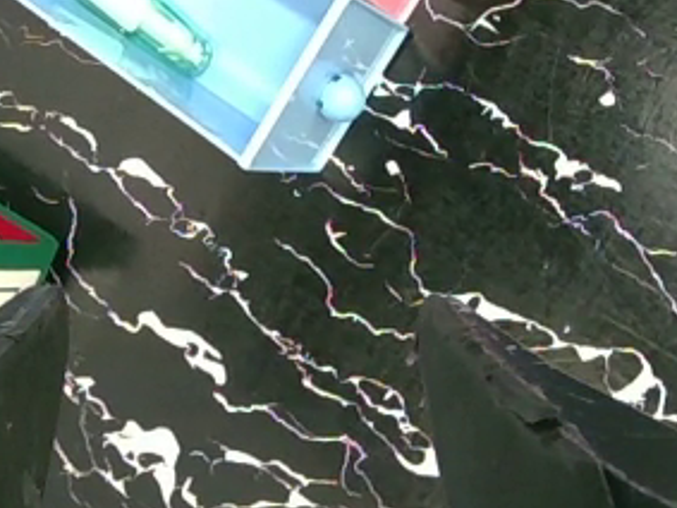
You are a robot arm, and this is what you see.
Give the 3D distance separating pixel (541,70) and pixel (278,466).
Roughly 203 mm
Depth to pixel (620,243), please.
Roughly 374 mm
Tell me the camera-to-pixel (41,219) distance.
Roughly 456 mm
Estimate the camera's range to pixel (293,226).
Roughly 416 mm
